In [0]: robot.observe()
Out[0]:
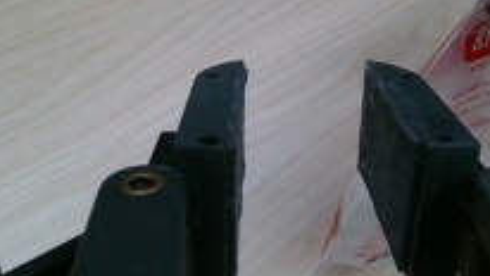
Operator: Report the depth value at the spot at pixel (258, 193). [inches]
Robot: 12.1 in
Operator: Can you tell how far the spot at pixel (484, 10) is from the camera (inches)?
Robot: 5.4 in
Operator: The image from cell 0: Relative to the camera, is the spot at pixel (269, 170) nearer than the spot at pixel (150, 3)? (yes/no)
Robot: yes
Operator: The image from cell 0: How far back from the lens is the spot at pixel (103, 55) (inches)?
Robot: 13.9 in
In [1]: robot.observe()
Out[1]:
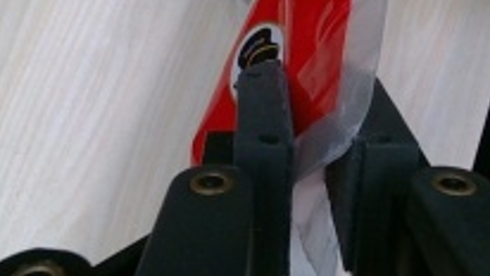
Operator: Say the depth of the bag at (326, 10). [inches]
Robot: 4.3 in
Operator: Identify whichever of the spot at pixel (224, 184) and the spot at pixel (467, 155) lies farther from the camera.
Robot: the spot at pixel (467, 155)
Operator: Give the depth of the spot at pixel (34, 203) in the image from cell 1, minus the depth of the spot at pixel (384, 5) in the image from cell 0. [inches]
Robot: -2.5 in
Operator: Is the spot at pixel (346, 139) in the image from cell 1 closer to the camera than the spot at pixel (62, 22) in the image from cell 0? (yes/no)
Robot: yes
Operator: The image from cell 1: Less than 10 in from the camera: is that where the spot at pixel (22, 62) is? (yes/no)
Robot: no
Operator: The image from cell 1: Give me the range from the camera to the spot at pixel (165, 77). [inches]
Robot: 14.6 in
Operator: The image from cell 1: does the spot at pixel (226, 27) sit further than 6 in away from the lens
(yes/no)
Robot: yes
